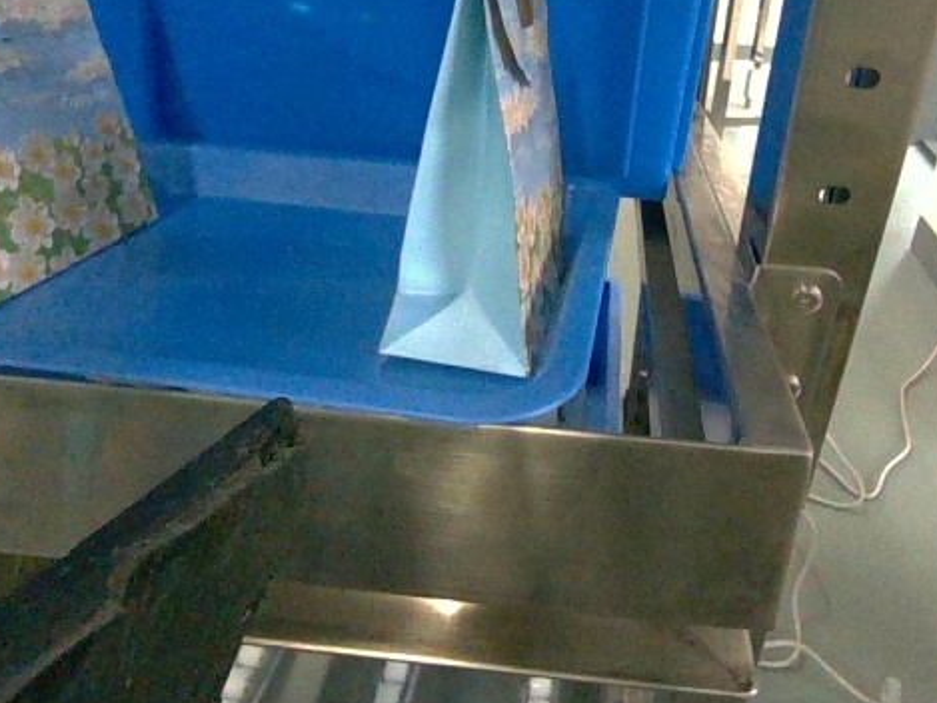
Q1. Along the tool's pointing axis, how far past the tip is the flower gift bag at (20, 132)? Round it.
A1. 24 cm

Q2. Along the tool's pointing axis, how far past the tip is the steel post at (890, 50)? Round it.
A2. 22 cm

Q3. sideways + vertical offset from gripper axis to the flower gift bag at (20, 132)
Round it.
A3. left by 25 cm, down by 6 cm

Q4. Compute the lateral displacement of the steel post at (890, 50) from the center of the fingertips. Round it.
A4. right by 11 cm

